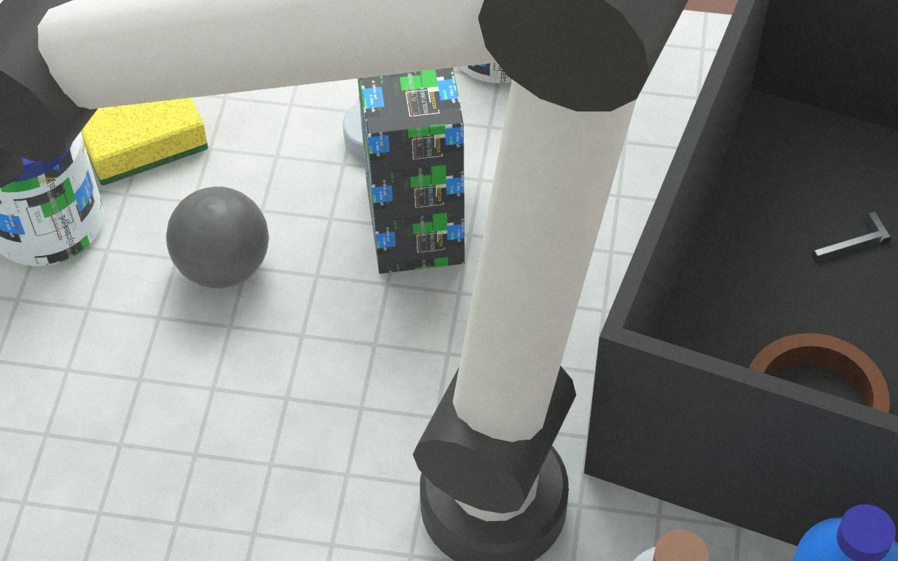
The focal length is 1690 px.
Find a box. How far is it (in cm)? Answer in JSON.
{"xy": [414, 168], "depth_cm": 114.0}
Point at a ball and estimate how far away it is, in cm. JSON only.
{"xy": [217, 237], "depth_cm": 117.5}
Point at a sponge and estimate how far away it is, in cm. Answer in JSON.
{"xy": [142, 137], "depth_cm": 127.0}
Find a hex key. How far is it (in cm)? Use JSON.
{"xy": [856, 242], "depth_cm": 123.3}
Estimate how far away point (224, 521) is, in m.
1.12
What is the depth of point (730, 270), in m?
1.23
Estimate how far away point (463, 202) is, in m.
1.18
